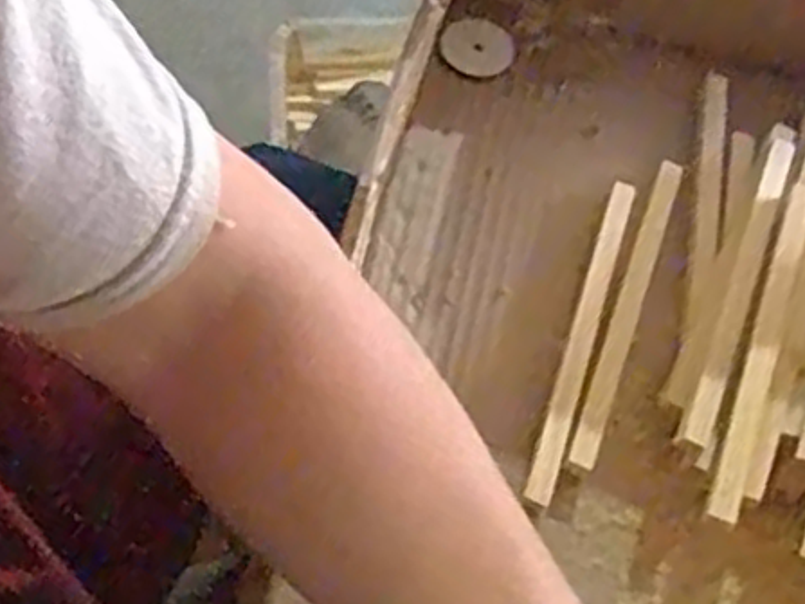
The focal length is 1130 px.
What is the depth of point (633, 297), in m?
0.49
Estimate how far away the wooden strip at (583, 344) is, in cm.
49.3
